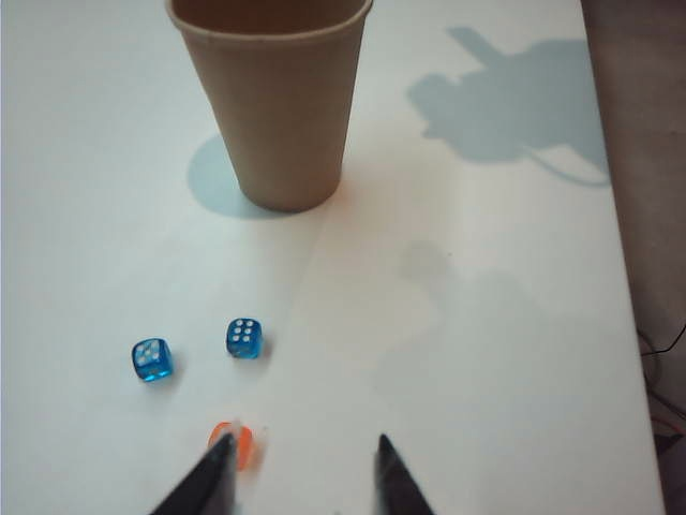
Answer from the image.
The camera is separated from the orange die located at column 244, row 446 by 16.2 centimetres.
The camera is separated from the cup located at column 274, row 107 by 18.6 centimetres.
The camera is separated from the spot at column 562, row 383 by 19.1 centimetres.
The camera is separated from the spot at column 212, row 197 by 24.6 centimetres.
